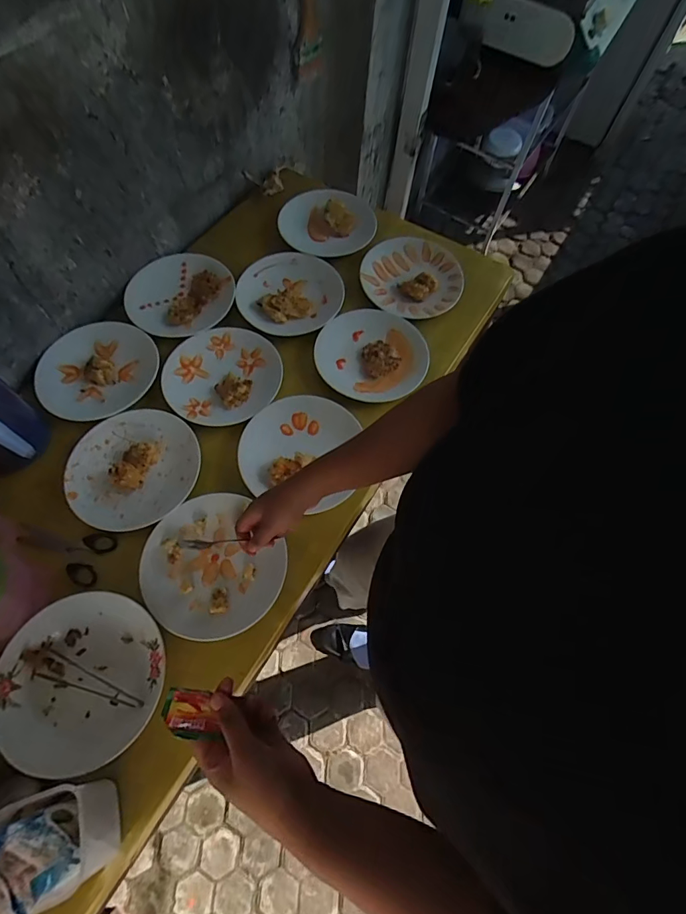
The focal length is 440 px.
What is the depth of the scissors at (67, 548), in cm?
66.1
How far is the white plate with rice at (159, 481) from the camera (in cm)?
69.8
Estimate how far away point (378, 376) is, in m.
0.809
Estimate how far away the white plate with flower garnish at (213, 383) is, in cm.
78.9
